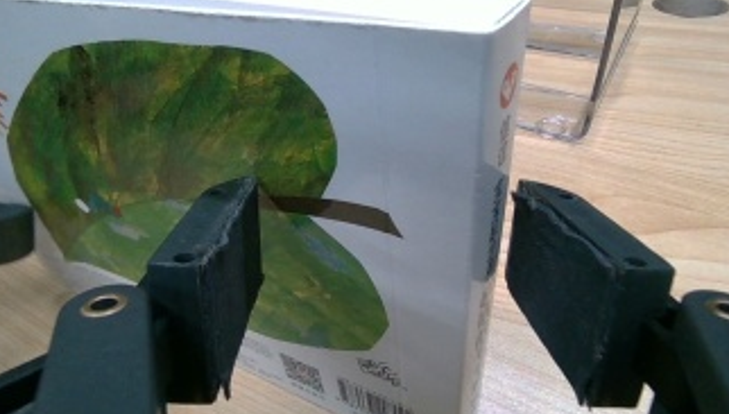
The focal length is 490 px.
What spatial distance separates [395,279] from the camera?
9.5 centimetres

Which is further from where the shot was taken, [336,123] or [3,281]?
[3,281]

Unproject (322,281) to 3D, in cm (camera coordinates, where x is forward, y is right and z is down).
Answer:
(10.8, -0.9, 1.6)

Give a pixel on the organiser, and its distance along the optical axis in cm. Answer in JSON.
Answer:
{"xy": [546, 39], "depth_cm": 34.9}

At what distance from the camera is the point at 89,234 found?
166 mm

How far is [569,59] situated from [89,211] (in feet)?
0.97

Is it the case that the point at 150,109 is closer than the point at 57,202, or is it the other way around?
the point at 150,109

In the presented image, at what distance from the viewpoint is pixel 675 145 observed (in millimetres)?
246

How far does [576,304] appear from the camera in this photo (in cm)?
8.1

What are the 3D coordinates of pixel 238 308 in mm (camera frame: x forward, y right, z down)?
(83, -21, 17)

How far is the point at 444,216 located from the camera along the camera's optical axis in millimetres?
82

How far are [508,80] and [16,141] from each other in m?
0.15

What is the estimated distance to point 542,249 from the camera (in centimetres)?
9.0

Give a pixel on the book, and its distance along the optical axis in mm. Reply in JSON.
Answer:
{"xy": [207, 132], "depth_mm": 95}

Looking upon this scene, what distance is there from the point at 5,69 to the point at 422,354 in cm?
12.6

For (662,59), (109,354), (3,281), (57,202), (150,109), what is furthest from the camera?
(662,59)

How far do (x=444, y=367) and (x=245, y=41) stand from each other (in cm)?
7.4

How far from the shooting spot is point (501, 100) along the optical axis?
73 mm

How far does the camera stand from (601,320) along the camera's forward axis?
75 millimetres
